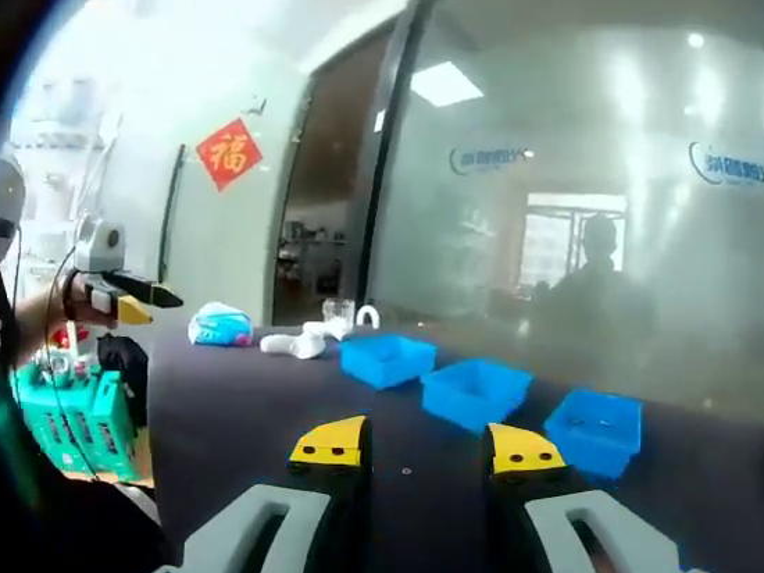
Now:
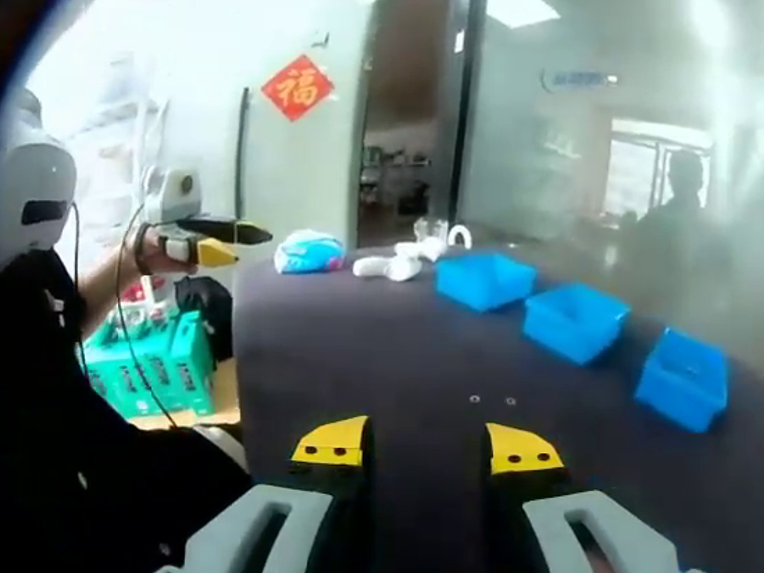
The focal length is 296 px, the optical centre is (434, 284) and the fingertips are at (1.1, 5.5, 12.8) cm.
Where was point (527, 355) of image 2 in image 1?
[424, 428]
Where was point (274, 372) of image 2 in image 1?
[182, 439]
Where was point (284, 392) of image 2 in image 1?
[195, 461]
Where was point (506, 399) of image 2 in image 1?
[402, 469]
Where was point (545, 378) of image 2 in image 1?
[442, 450]
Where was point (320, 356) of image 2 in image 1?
[225, 428]
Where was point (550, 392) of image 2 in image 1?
[448, 462]
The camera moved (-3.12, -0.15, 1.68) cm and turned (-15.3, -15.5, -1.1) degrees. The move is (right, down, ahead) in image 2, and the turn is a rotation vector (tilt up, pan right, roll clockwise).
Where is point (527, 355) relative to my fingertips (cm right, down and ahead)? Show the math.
Same point in image 1: (424, 428)
Lens distortion: too large to triangulate
Depth by eye ≈ 36.3 cm
Right of the camera ≈ 12.1 cm
Down from the camera ≈ 9.2 cm
From the fingertips = (right, down, depth) - fingertips = (12.1, 9.2, 36.3) - (1.1, 5.5, 12.8) = (11.0, 3.7, 23.5) cm
Is that point where the fingertips would close? no
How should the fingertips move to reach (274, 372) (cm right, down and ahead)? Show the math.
Same point in image 1: (182, 439)
Lens distortion: too large to triangulate
Depth by eye ≈ 27.6 cm
Right of the camera ≈ -17.3 cm
Down from the camera ≈ 9.4 cm
From the fingertips = (right, down, depth) - fingertips = (-17.3, 9.4, 27.6) - (1.1, 5.5, 12.8) = (-18.4, 3.9, 14.8) cm
Is that point where the fingertips would close? no
